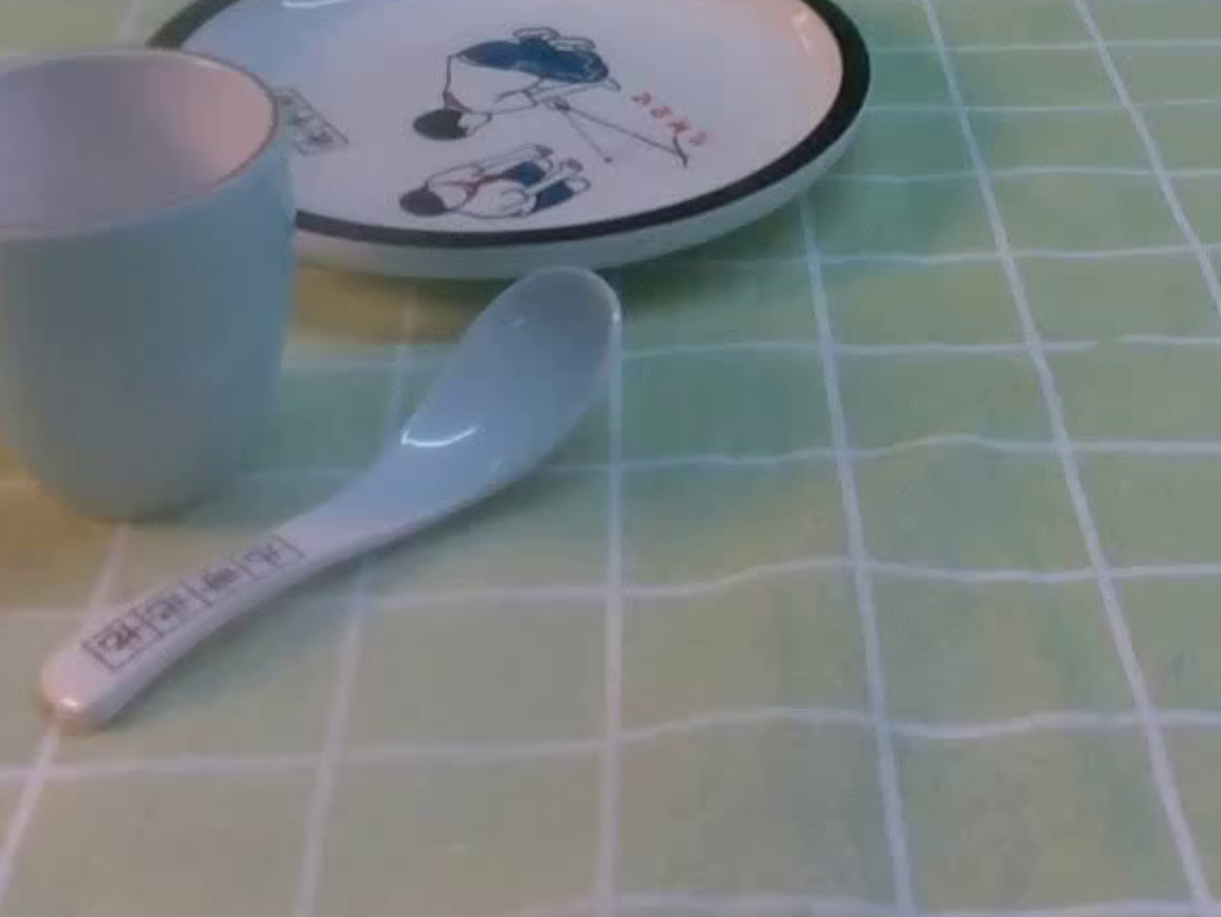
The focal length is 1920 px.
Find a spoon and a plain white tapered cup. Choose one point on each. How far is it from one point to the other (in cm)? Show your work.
Spoon: pixel (494, 422), depth: about 39.6 cm
Plain white tapered cup: pixel (77, 177), depth: about 38.4 cm
Offset across the image: about 9.5 cm
Depth offset = 39.6 - 38.4 = 1.2 cm
Total distance = sqrt(offset across the image^2 + depth offset^2) = sqrt(9.5^2 + 1.2^2) = 9.6 cm
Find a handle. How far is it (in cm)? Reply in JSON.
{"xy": [135, 639], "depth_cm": 34.3}
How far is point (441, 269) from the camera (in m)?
0.431
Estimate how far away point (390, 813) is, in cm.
32.1
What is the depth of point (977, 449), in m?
0.399
